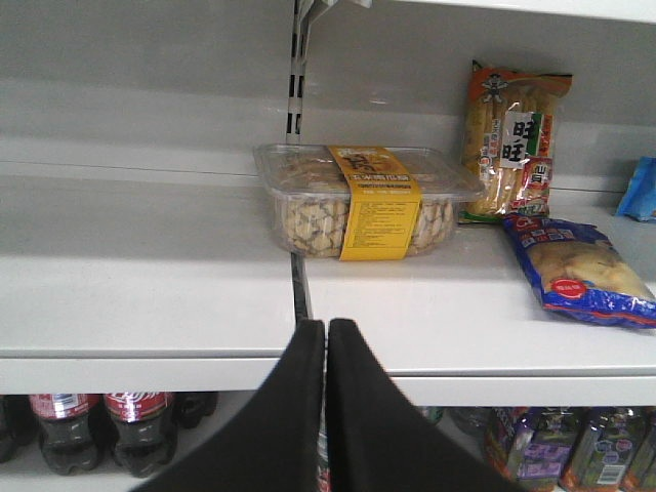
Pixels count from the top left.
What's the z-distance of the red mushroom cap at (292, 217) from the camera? I don't see a red mushroom cap.
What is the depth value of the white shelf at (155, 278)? 49.3 cm.
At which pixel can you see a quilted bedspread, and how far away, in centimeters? This image doesn't seem to have a quilted bedspread in it.
